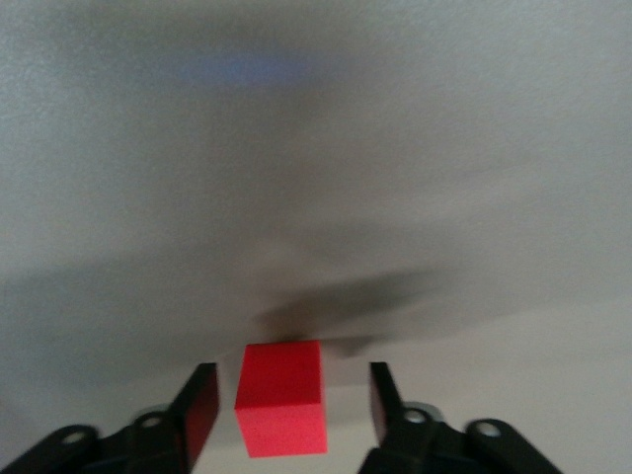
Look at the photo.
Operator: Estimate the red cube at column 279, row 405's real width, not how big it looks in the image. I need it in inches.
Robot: Maybe 1.4 in.
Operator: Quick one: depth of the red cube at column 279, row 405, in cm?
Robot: The red cube at column 279, row 405 sits about 15.1 cm away.
